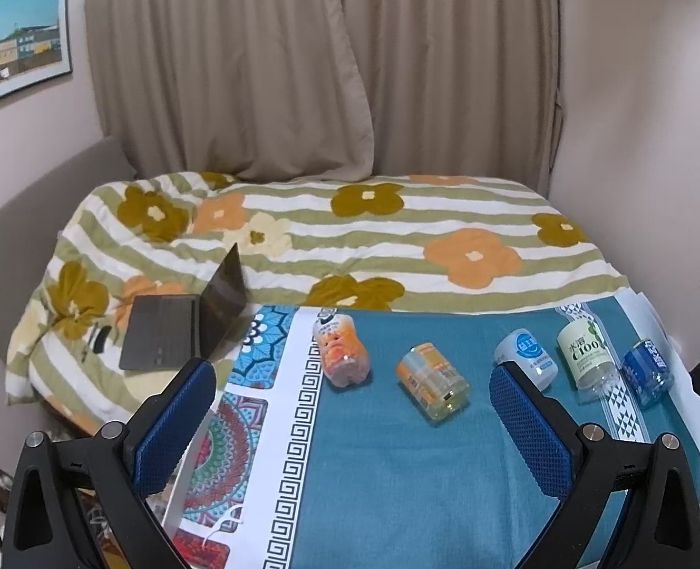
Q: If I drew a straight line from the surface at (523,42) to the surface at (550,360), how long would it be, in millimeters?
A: ~1443 millimeters
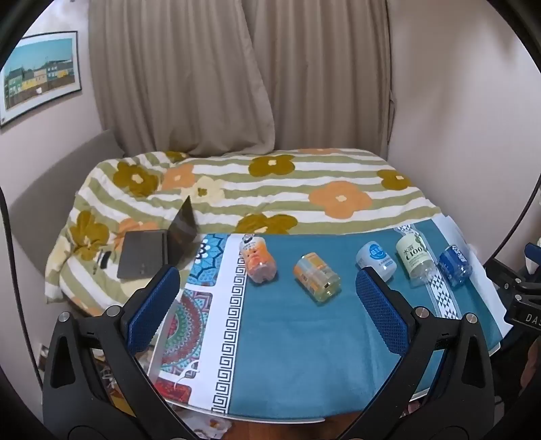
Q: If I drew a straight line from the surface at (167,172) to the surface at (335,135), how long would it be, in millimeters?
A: ~1221 millimeters
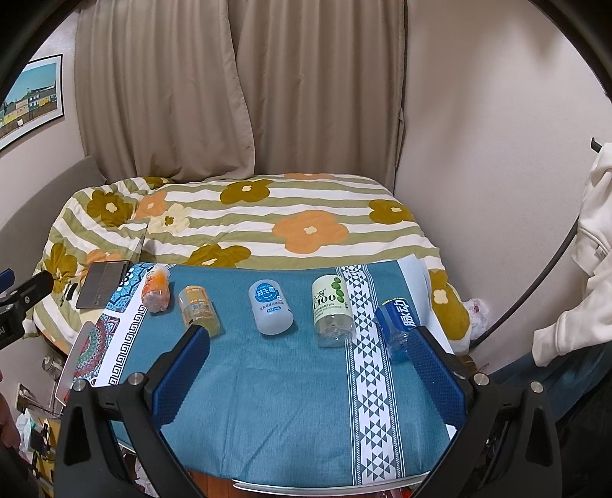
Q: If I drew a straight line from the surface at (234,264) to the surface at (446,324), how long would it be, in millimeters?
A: ~688 millimeters
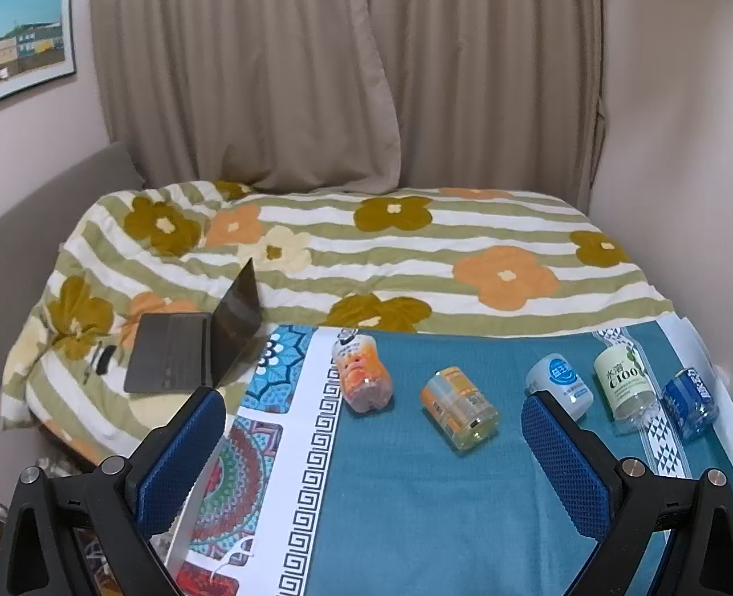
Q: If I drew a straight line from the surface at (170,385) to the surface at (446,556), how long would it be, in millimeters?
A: ~639 millimeters
